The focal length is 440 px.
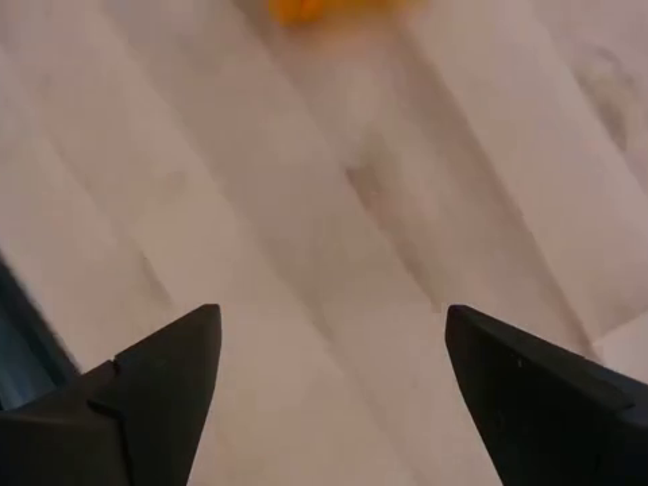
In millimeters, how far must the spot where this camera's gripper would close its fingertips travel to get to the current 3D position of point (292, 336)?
76

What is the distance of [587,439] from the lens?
2.56 inches

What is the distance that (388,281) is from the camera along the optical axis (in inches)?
7.00

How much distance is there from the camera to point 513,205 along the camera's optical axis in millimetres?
173

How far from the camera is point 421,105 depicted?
0.171 m

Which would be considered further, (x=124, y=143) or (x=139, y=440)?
(x=124, y=143)

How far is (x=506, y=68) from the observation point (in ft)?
0.554

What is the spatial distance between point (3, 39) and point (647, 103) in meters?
0.256

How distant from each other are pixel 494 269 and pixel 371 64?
9.3cm

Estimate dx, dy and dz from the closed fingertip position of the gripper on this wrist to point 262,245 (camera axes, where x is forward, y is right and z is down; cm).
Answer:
(6.8, -2.9, -1.8)

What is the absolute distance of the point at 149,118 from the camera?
0.574 ft

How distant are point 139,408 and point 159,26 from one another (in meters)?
0.162

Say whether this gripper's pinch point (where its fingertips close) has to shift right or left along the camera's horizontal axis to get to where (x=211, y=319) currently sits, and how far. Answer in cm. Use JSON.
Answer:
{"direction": "left", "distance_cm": 2.9}

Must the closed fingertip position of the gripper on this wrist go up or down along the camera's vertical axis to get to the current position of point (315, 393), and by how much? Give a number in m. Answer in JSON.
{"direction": "down", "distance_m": 0.044}

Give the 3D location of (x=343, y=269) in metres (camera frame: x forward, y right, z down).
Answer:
(0.178, 0.008, 0.011)

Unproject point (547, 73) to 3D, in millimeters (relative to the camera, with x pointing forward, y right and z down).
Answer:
(168, 83, -64)

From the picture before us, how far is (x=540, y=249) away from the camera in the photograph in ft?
0.573

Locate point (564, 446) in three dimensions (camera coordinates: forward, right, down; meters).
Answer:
(0.070, 0.037, 0.032)

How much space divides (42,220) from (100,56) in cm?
7.4

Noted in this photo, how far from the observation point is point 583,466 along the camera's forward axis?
0.216ft

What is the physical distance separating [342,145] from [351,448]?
12.6 cm

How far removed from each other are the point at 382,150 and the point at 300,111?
36mm

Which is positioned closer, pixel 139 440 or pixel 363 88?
pixel 139 440

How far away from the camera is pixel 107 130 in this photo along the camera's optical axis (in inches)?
6.93

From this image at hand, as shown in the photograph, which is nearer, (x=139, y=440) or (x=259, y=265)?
(x=139, y=440)
